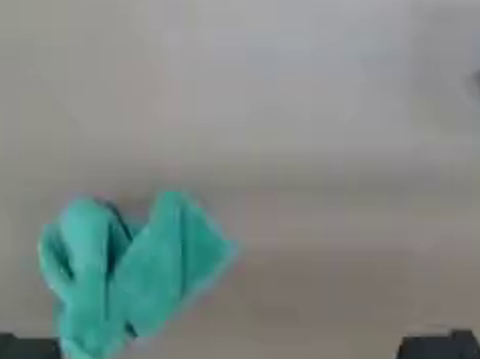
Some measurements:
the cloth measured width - 12.7 cm
